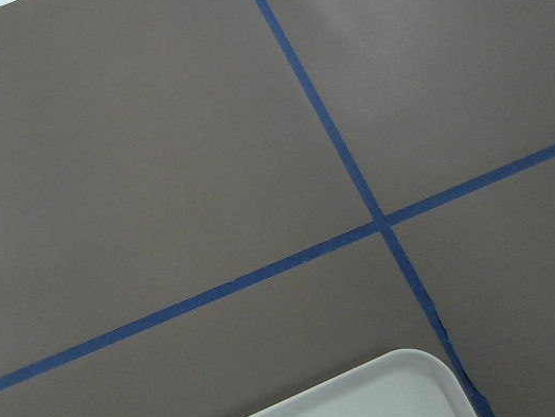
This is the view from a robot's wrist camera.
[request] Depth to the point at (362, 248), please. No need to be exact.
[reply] about 405 mm
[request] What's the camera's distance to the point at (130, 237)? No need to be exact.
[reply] about 421 mm
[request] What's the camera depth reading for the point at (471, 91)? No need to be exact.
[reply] about 453 mm
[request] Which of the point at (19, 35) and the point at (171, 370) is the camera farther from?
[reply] the point at (19, 35)
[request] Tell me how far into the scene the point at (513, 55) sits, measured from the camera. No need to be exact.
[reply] about 465 mm
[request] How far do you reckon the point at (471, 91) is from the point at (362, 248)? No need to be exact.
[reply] about 182 mm
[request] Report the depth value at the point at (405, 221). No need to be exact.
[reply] about 411 mm
